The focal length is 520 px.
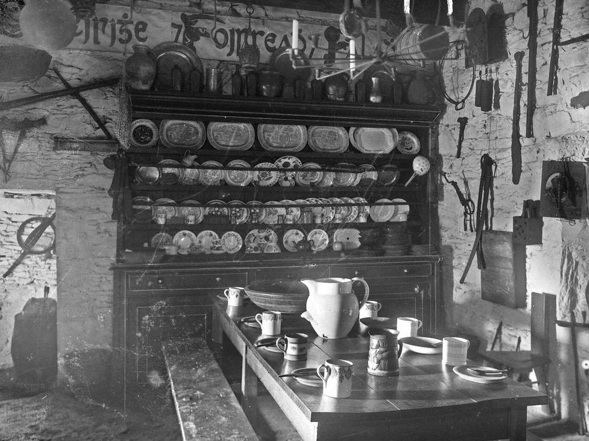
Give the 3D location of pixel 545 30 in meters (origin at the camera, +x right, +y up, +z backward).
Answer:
(1.83, 1.39, -3.79)

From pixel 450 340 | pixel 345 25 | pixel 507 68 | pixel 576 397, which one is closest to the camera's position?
pixel 450 340

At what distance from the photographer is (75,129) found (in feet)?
14.3

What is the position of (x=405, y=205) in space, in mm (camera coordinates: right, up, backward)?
(1096, 151, -5113)

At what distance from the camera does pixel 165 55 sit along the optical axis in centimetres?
454

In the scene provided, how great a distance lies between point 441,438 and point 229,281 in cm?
288

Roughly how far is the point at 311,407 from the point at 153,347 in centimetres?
292

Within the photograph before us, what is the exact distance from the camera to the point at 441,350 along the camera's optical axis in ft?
6.78

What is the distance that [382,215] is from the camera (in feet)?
16.7

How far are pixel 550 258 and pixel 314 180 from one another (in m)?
2.14

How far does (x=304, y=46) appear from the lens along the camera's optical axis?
4335 mm

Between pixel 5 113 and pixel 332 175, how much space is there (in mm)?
2843

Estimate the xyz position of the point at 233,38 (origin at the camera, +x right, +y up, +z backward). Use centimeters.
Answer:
(-55, 166, -474)

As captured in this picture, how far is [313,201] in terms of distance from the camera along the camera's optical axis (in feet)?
16.1

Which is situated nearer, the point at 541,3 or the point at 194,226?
the point at 541,3

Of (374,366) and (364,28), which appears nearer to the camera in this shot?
(374,366)

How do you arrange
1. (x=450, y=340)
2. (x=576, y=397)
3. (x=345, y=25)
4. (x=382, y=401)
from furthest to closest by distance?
(x=576, y=397) → (x=345, y=25) → (x=450, y=340) → (x=382, y=401)

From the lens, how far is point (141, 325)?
4109mm

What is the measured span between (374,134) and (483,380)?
360cm

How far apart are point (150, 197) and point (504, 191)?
3001 millimetres

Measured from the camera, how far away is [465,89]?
188 inches

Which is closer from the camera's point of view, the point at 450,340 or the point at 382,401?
the point at 382,401

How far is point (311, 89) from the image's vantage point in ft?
15.8
